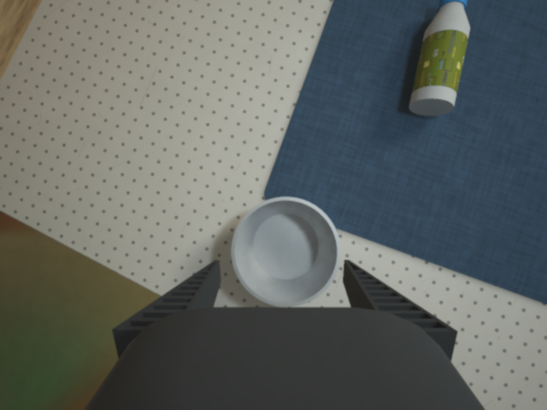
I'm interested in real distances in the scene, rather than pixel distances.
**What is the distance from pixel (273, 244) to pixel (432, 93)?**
~10.1 inches

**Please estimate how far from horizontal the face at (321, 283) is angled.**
~83 degrees

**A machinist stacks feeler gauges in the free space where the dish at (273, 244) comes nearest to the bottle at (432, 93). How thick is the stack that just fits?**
~6.8 inches

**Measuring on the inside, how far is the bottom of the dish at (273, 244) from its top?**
~2.0 inches

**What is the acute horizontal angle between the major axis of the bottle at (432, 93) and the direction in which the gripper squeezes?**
~77 degrees

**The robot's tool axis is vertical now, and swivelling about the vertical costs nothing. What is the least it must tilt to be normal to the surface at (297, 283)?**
~62 degrees

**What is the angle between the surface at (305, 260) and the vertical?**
~90 degrees

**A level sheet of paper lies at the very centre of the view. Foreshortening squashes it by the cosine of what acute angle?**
~3 degrees

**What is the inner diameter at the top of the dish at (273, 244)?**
~4.4 inches

